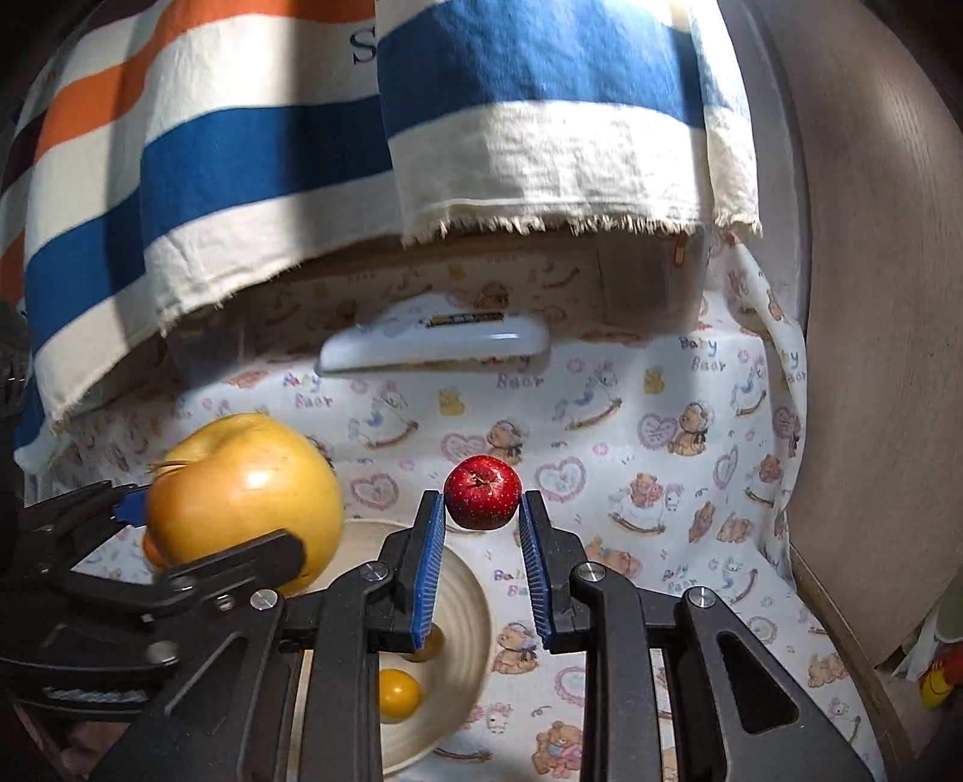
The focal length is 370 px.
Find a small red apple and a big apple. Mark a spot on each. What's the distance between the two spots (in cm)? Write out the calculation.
Small red apple: pixel (482, 492), depth ≈ 11.3 cm
Big apple: pixel (241, 500), depth ≈ 10.3 cm
Offset in the image plane ≈ 8.1 cm
Depth offset = 11.3 − 10.3 = 1.0 cm
Distance = √(offset in the image plane² + depth offset²) = √(8.1² + 1.0²) = 8.2 cm
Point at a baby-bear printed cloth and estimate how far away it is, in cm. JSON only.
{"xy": [662, 480], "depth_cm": 22.4}
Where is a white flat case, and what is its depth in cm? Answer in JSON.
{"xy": [433, 346], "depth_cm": 19.9}
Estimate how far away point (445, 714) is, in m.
0.135
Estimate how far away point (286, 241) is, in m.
0.180
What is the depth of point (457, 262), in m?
0.314
